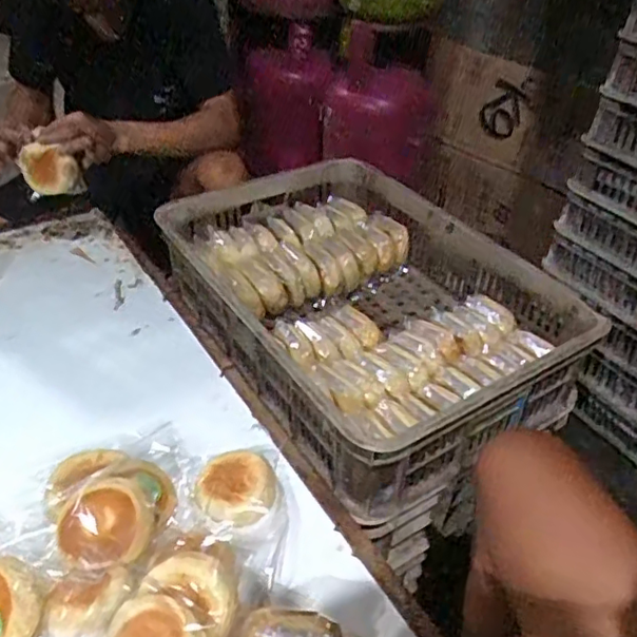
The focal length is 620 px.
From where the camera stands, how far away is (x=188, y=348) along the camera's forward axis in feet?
3.097

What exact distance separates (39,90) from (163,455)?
3.485ft

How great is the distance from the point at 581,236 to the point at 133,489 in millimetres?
886

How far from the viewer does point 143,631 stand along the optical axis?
54.1 cm

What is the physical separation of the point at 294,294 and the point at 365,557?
1.518 ft

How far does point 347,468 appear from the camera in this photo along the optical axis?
2.430 ft

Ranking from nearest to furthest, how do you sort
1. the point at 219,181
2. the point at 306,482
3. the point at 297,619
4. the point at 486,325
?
the point at 297,619 → the point at 306,482 → the point at 486,325 → the point at 219,181

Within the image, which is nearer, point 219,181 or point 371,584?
point 371,584

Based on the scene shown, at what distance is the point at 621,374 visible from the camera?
1.097 m

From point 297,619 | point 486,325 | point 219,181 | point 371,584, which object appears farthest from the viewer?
point 219,181

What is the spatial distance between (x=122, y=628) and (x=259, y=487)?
0.212 metres

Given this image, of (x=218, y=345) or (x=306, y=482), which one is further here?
(x=218, y=345)

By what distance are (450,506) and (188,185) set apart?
74.6 cm

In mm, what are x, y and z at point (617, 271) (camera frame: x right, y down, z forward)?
(526, -83, 1079)

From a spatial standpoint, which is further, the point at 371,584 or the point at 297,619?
the point at 371,584

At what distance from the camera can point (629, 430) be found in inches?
44.64

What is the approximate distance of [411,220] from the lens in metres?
1.097

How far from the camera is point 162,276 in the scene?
1076 mm

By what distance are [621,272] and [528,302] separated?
22.3 cm

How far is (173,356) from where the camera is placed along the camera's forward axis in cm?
93.1

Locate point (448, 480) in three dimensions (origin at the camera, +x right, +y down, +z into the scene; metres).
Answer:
(0.169, 0.210, 0.800)

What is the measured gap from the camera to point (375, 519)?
0.731m

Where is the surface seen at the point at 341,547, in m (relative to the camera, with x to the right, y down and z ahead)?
(0.025, 0.255, 0.687)
